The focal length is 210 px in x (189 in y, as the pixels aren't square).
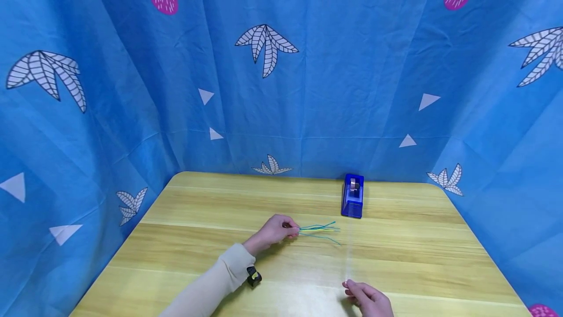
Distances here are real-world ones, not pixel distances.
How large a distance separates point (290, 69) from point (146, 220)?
2.145 ft

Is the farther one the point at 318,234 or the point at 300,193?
the point at 300,193

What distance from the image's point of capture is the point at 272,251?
585 millimetres

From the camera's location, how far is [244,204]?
0.73 metres

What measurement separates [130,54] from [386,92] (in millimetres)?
686

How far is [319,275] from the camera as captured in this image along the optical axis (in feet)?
1.74

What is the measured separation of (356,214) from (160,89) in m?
0.72

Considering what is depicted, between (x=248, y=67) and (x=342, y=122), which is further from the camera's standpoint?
(x=342, y=122)

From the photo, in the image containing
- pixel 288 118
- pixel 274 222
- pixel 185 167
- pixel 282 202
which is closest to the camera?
pixel 274 222

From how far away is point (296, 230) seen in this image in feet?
1.92

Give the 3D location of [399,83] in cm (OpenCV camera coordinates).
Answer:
(30.5, -21.1, 54.3)

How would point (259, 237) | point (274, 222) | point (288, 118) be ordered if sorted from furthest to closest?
point (288, 118)
point (274, 222)
point (259, 237)

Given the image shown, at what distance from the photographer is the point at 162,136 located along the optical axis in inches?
29.23

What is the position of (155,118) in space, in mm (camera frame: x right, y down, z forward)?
(-408, -143, 701)

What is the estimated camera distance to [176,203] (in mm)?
732

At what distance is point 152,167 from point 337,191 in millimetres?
655

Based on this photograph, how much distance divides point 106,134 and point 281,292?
63.2 centimetres

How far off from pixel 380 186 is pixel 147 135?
2.739 feet

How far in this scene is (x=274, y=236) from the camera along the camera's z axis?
1.710 feet

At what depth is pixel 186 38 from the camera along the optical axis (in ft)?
1.77

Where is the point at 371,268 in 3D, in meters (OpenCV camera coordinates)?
(0.231, 0.310, 0.541)

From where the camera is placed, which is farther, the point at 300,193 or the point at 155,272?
the point at 300,193

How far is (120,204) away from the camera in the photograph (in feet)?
2.06
